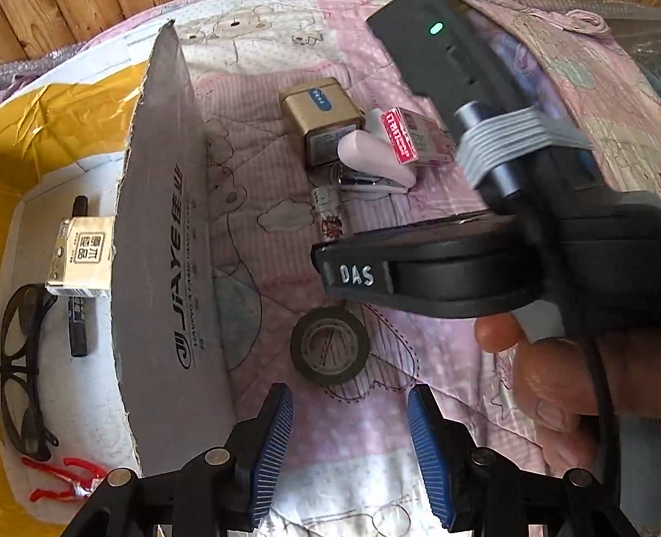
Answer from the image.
What distance is pixel 238,144 from the camera at?
246 mm
How far does the camera sit from pixel 236,421?
180 mm
i need the depth for pixel 302,396
188 mm
Say the depth of pixel 361,308.
207 mm
Which one is less deep in the scene, pixel 91,421 or pixel 238,160?
Pixel 91,421
In this picture, how far from the camera is pixel 505,381?
193 mm
Can you estimate how far pixel 302,396 is from pixel 238,160?
172 mm
